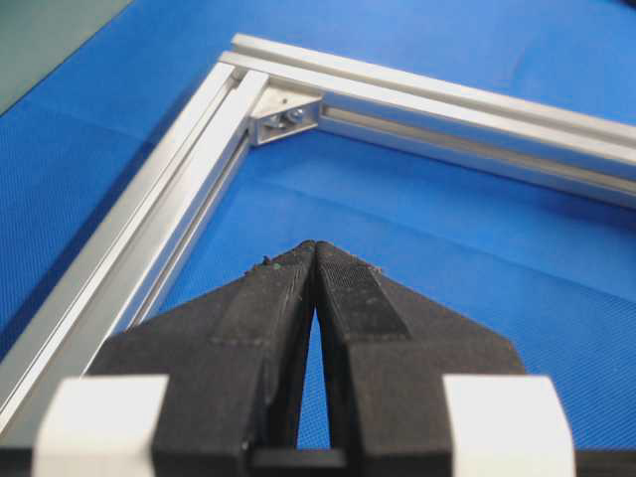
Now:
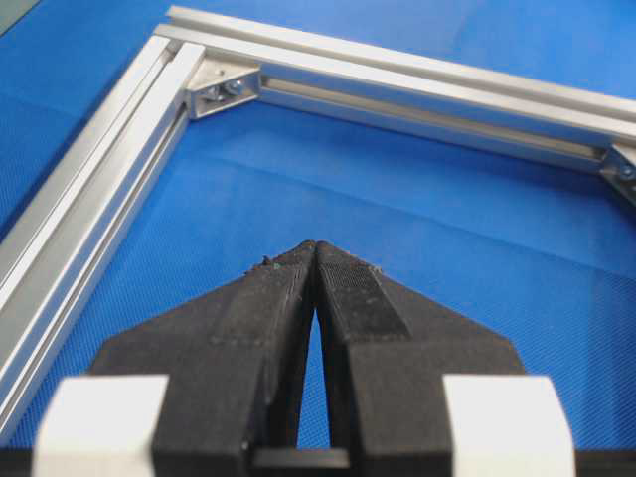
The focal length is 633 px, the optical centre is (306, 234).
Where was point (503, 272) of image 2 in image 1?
[560, 311]
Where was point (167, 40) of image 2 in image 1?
[231, 67]
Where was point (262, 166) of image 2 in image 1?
[321, 194]
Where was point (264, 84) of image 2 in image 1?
[324, 114]
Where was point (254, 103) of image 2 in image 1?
[316, 132]
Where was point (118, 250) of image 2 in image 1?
[180, 272]
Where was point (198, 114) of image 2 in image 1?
[259, 141]
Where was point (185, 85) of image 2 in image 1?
[249, 112]
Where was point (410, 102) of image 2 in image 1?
[469, 136]
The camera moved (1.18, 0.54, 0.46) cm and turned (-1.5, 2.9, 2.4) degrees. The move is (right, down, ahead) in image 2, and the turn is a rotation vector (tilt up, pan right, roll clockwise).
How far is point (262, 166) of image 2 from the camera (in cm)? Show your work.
Same point in image 1: (321, 194)
Lens distortion: small
Corrected for the turn = (321, 194) rotated by (1.5, -2.9, -2.4) degrees = (287, 177)
Disparity in x = 287 - 262 = 25 px
Pixels from centre = 287 - 306 = -19 px
Depth = (focal length * move right - pixels from centre * move ahead) / disparity = (633 * 1.18 - (-19) * 0.46) / 25 = (746.94 - (-8.74)) / 25 = 755.68 / 25 = 30.2 cm
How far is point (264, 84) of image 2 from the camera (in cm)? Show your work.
Same point in image 1: (324, 114)
Lens distortion: small
Corrected for the turn = (324, 114) rotated by (1.5, -2.9, -2.4) degrees = (287, 97)
Disparity in x = 287 - 264 = 23 px
Pixels from centre = 287 - 306 = -19 px
Depth = (focal length * move right - pixels from centre * move ahead) / disparity = (633 * 1.18 - (-19) * 0.46) / 23 = (746.94 - (-8.74)) / 23 = 755.68 / 23 = 32.9 cm
